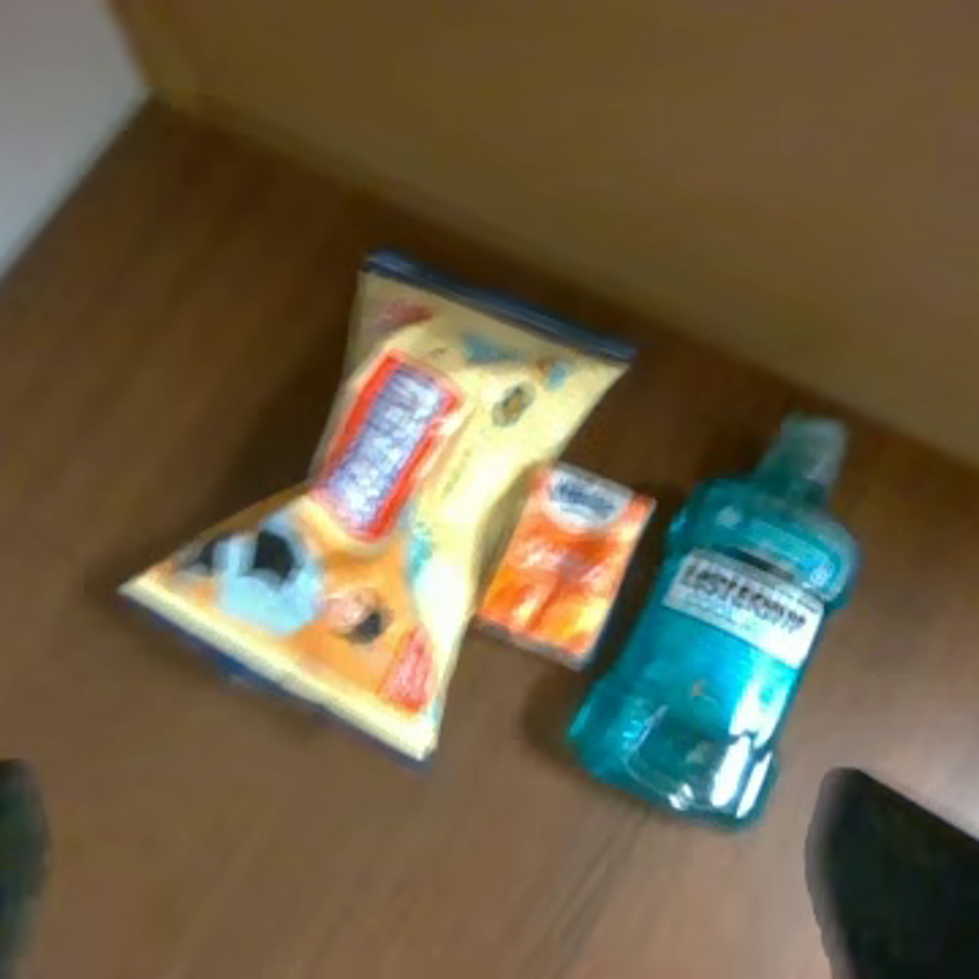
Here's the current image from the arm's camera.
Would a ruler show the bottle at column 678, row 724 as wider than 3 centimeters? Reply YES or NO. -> YES
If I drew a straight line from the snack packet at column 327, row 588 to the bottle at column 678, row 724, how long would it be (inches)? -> It's about 5.8 inches.
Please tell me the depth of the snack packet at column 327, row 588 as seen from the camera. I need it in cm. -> Roughly 33.1 centimeters.
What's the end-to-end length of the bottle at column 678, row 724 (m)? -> It's about 0.175 meters long.
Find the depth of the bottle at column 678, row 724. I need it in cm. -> Its depth is about 34.3 centimeters.
